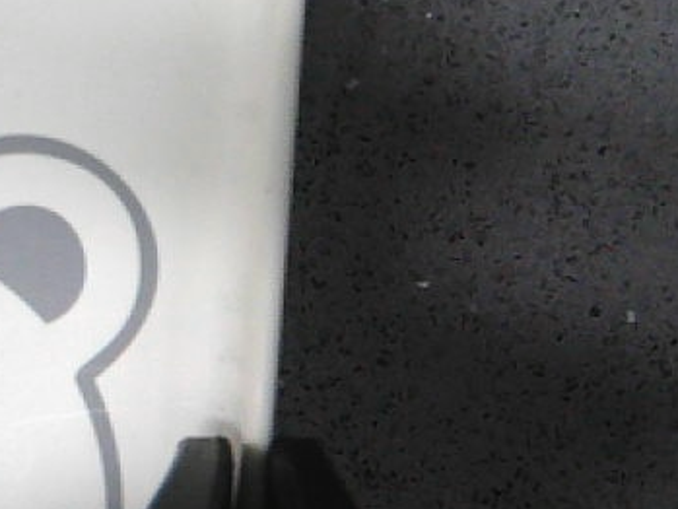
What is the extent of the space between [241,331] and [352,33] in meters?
0.130

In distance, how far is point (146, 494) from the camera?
0.439 ft

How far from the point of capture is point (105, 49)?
0.455 feet

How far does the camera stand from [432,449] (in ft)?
0.766

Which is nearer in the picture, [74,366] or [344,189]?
[74,366]

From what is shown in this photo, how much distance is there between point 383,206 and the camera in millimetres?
242

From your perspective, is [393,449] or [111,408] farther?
[393,449]

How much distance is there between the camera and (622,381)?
0.238 meters

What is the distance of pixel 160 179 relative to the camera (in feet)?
0.454

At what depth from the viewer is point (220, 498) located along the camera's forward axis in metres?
0.098

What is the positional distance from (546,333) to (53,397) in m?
0.139

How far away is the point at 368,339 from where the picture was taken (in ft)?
0.776

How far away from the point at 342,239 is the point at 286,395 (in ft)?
0.134

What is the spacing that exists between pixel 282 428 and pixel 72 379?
10.5cm

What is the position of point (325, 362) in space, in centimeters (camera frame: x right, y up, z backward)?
(-0.3, -2.6, -23.5)

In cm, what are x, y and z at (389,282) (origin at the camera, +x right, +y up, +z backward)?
(1.2, -0.7, -23.9)

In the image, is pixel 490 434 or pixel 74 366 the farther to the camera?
pixel 490 434

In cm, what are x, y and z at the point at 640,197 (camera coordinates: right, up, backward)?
(7.3, 1.4, -24.5)

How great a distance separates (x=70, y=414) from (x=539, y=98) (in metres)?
0.156

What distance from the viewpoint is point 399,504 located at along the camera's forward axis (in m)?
0.231

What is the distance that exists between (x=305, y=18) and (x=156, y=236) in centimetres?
12.5
